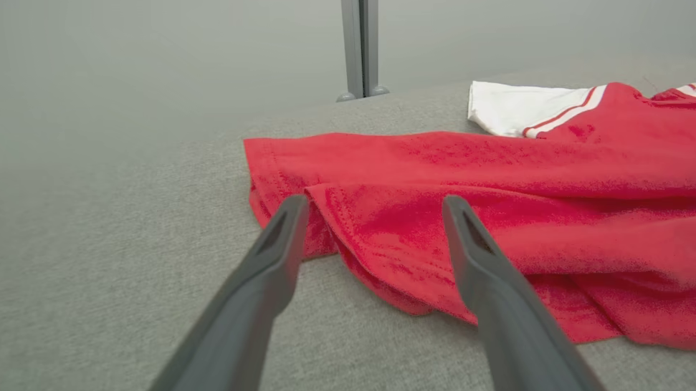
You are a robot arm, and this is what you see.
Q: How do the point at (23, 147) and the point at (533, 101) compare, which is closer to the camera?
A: Out of the point at (23, 147) and the point at (533, 101), closest to the camera is the point at (533, 101).
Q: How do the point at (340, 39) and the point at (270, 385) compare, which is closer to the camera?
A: Out of the point at (340, 39) and the point at (270, 385), closest to the camera is the point at (270, 385).
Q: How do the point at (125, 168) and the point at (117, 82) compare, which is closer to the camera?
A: Out of the point at (125, 168) and the point at (117, 82), closest to the camera is the point at (125, 168).
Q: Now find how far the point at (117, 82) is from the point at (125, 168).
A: Between the point at (125, 168) and the point at (117, 82), the distance is 379 mm.
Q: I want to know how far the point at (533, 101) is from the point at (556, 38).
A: The distance separating the point at (533, 101) and the point at (556, 38) is roughly 540 mm.
